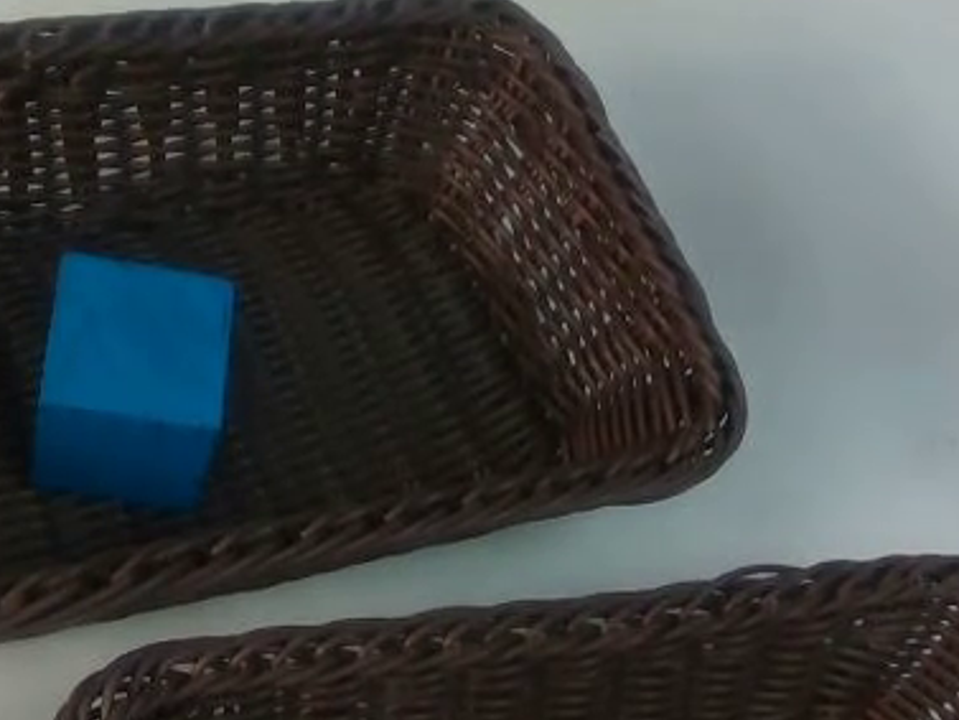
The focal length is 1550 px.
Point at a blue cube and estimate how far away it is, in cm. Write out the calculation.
Location: (133, 377)
Endpoints: (117, 496), (153, 265)
Span in the image = √((153 - 117)² + (496 - 265)²) = 234 px
True span ≈ 6.7 cm
Depth = focal length · true span / span in the image = 1550 · 6.7 / 234 = 44.4 cm
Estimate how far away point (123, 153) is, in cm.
50.1
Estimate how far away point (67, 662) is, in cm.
44.7
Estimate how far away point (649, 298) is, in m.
0.480
